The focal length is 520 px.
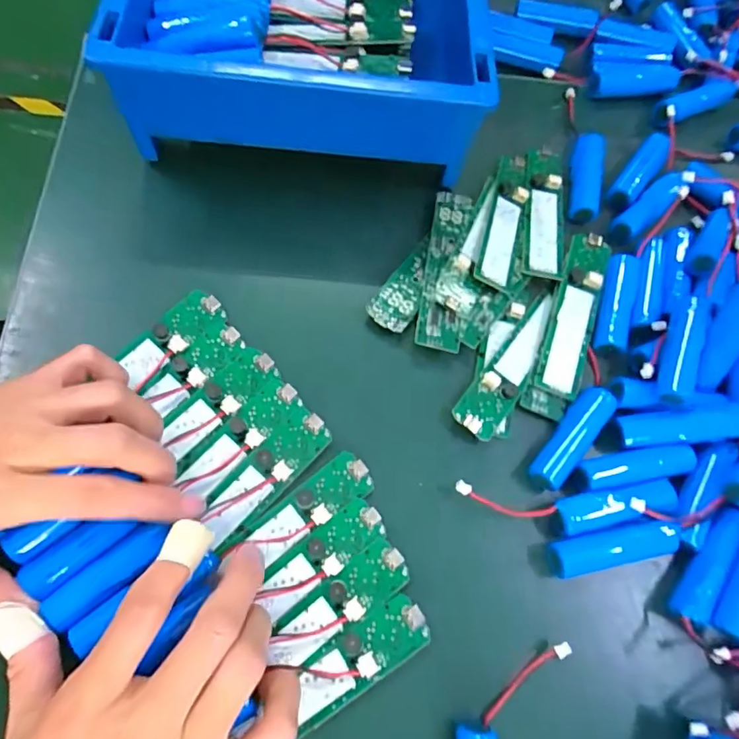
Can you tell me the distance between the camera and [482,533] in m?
0.29

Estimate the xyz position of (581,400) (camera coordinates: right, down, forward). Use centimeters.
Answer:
(12.5, 1.9, 30.5)

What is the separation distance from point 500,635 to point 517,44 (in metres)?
0.44

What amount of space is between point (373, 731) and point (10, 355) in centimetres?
27.6

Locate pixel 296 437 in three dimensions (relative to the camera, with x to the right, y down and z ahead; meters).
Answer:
(-0.040, 0.037, 0.285)

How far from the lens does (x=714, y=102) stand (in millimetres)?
401

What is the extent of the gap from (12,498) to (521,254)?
0.31 metres

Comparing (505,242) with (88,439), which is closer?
(88,439)

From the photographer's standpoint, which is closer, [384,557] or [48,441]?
[48,441]

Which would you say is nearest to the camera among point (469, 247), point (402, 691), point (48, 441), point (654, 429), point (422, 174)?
point (48, 441)

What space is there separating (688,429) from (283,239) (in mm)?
271

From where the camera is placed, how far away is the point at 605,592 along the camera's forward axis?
0.28 meters

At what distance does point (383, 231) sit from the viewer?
0.35 metres

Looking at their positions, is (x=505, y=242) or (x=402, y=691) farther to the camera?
(x=505, y=242)

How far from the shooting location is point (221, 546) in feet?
0.86

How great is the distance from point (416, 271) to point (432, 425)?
0.10 meters

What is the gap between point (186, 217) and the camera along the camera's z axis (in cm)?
34.4

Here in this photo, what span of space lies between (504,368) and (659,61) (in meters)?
0.31

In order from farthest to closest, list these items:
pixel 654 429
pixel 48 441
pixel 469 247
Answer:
pixel 469 247, pixel 654 429, pixel 48 441

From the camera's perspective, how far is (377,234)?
0.35 meters

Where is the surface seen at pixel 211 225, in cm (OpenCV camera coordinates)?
(-10.5, -9.5, 34.2)

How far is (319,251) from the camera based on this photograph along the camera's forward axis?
0.34m

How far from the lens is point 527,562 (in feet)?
0.93
